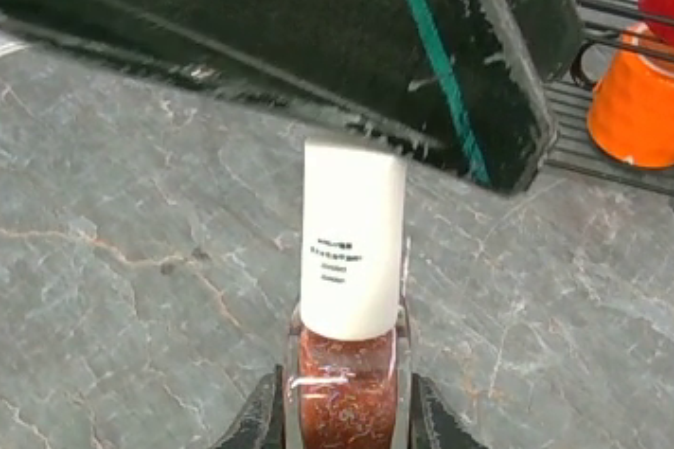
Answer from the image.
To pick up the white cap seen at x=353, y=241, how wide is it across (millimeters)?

15 millimeters, roughly.

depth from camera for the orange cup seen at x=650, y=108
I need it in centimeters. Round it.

The depth is 57 centimeters.

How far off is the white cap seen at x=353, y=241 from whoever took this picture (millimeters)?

Estimated at 108 millimeters.

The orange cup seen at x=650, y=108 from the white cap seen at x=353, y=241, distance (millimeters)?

Just about 525 millimeters.

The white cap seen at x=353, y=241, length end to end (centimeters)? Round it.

It measures roughly 3 centimeters.

